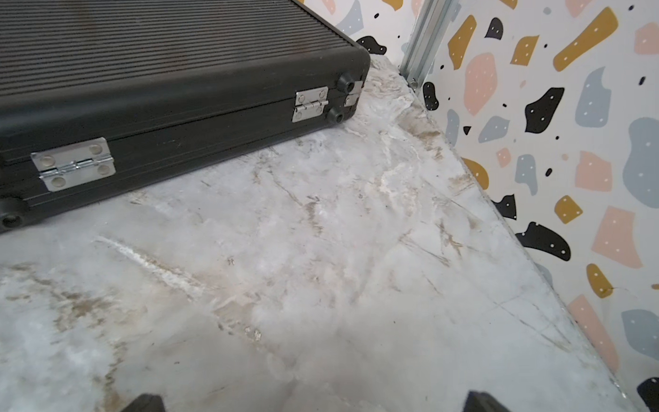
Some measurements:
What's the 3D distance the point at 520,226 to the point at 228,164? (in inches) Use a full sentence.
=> The segment joining the point at 520,226 and the point at 228,164 has a length of 11.7 inches.
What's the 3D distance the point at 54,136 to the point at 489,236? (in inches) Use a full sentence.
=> The segment joining the point at 54,136 and the point at 489,236 has a length of 11.5 inches.
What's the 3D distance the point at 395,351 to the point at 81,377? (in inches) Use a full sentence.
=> The segment joining the point at 395,351 and the point at 81,377 has a length of 6.1 inches.
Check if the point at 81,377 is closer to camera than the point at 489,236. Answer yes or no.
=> Yes
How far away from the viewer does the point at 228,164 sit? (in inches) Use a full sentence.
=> In this image, the depth of the point at 228,164 is roughly 9.6 inches.
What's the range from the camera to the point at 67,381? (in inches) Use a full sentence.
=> The point at 67,381 has a depth from the camera of 5.1 inches.
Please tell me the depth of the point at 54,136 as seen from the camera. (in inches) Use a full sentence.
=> The distance from the camera to the point at 54,136 is 5.9 inches.
